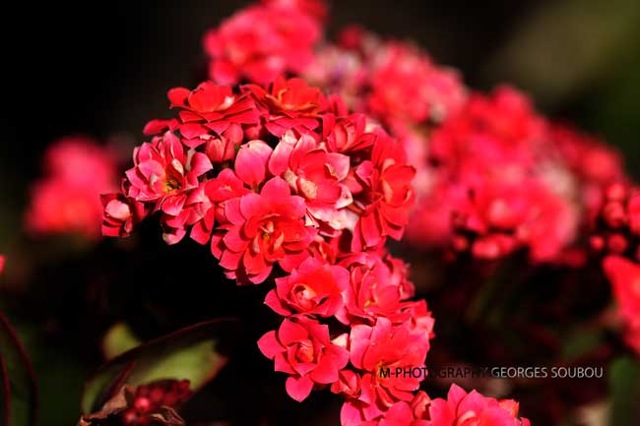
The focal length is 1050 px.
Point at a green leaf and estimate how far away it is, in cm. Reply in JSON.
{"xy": [161, 362], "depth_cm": 18.5}
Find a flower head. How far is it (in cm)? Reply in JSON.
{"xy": [303, 354], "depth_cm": 16.9}
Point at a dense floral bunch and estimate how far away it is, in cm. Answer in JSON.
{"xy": [72, 188], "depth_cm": 28.7}
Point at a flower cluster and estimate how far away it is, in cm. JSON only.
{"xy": [292, 225], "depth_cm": 16.9}
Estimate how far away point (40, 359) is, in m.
0.219
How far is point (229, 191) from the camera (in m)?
0.170
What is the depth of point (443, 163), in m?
0.264
